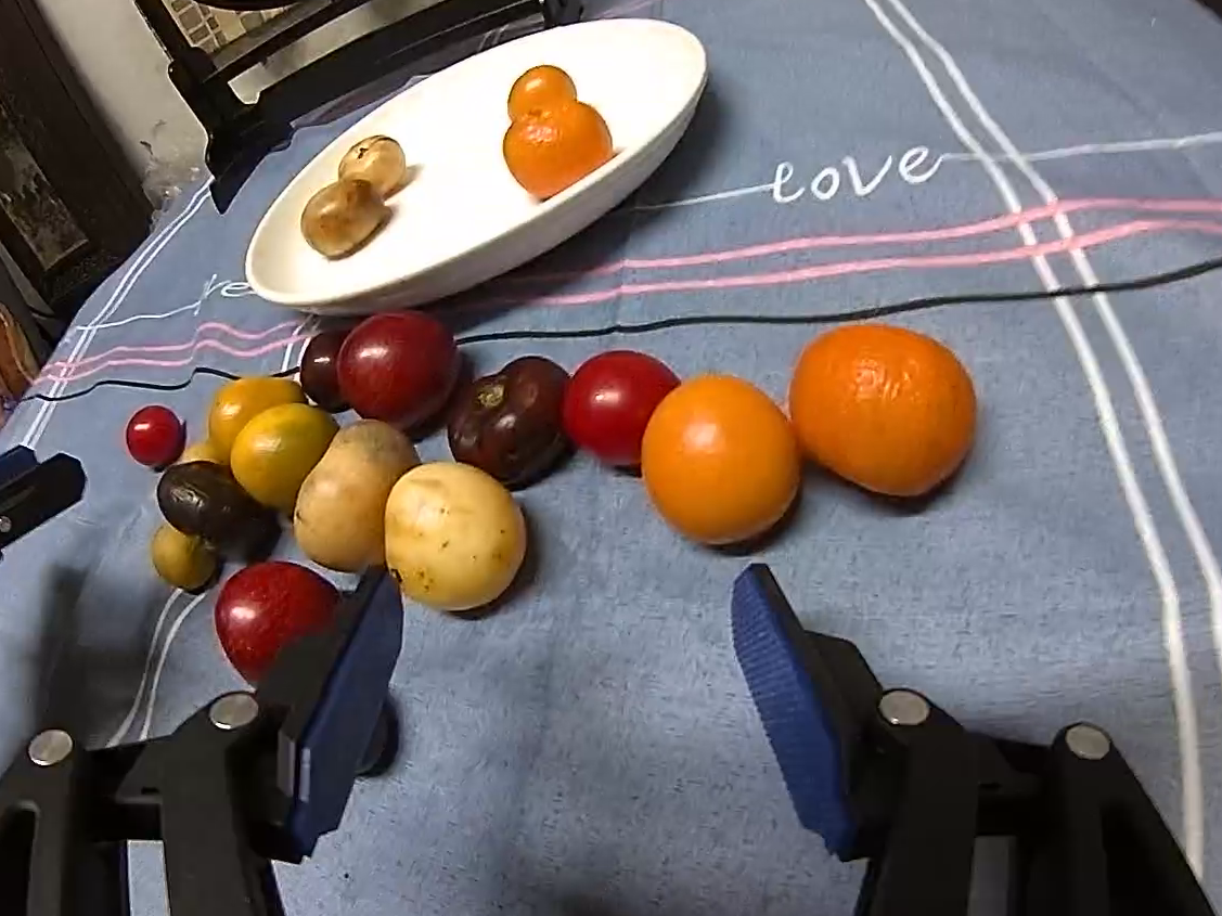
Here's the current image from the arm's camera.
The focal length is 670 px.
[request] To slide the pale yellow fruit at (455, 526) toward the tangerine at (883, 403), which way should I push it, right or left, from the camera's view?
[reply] right
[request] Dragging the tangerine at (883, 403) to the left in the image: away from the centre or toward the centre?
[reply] toward the centre
